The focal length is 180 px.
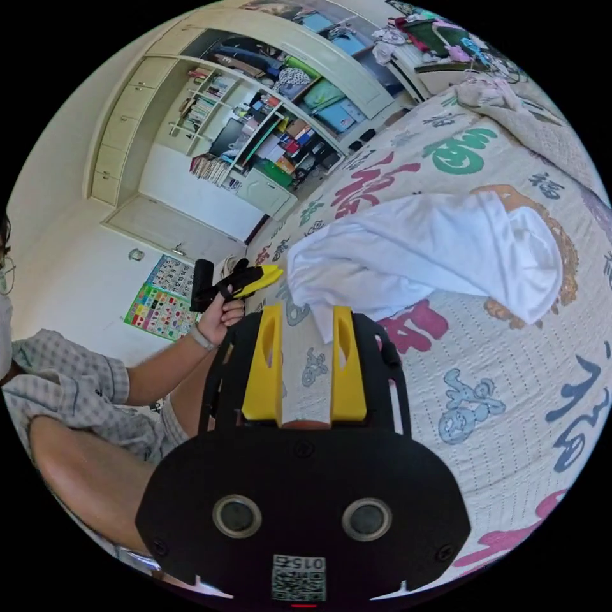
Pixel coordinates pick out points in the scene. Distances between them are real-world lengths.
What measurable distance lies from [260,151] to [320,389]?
2082 millimetres

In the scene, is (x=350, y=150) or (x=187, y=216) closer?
(x=350, y=150)

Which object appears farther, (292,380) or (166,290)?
(166,290)

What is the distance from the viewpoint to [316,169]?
1650 mm

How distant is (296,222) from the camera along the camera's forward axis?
0.46 m

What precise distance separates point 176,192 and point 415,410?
9.343 ft

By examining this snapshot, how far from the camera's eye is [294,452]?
0.142ft

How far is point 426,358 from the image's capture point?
0.443 ft

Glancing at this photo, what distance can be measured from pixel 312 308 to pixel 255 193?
1.81m

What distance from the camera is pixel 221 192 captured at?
1837mm

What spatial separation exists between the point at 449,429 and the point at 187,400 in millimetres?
467

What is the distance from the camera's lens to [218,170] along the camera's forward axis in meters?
1.29

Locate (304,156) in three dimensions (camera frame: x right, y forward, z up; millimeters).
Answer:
(-28, 1525, 1650)

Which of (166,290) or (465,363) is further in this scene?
(166,290)

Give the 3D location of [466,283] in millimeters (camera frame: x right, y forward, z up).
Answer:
(147, 124, 24)

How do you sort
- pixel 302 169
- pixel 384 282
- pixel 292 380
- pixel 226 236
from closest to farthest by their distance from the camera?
pixel 384 282 < pixel 292 380 < pixel 302 169 < pixel 226 236

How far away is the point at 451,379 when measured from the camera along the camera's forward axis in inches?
4.40

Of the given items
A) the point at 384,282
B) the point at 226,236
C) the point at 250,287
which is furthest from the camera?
the point at 226,236

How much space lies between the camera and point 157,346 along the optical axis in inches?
48.53

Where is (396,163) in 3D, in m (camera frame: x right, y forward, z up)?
(0.163, 0.236, 0.264)

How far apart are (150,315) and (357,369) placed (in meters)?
1.79

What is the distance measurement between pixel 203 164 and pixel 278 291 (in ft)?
5.95

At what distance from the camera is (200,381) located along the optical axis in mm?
356
